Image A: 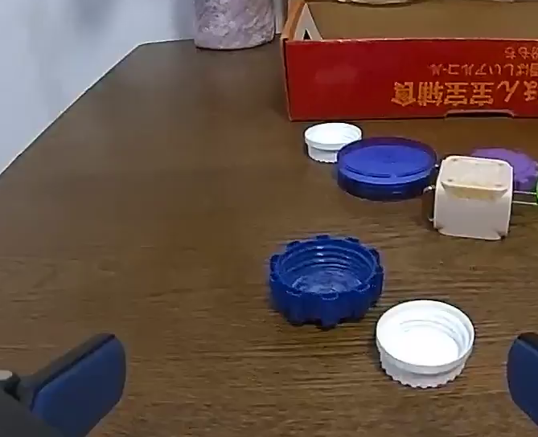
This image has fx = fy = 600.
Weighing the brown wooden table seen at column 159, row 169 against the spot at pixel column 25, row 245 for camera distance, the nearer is the spot at pixel column 25, row 245.
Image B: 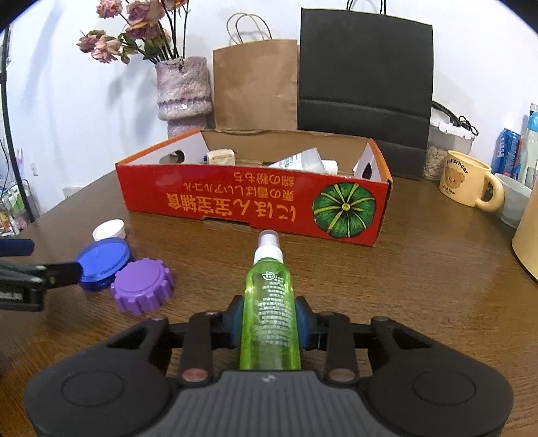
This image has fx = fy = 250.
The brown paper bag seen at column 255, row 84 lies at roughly 0.46 m from the camera.
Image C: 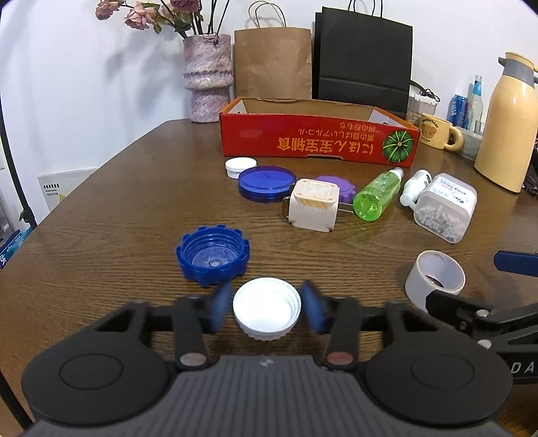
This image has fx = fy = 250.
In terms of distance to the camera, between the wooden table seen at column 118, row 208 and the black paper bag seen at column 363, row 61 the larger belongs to the black paper bag.
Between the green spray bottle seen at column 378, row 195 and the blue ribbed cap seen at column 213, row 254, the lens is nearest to the blue ribbed cap.
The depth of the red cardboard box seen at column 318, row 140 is 0.37 m.
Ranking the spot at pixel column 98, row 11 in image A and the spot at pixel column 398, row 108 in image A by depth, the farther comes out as the spot at pixel column 98, row 11 in image A.
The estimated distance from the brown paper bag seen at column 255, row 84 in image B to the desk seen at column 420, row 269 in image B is 0.47 m.
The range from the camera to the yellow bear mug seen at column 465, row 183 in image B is 0.32 m.
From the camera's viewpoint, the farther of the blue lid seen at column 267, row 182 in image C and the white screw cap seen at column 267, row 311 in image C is the blue lid.
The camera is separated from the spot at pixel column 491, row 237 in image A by 0.32 m.
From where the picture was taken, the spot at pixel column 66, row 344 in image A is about 0.28 m away.
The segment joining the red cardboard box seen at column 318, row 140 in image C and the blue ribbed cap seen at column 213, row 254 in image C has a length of 0.26 m.
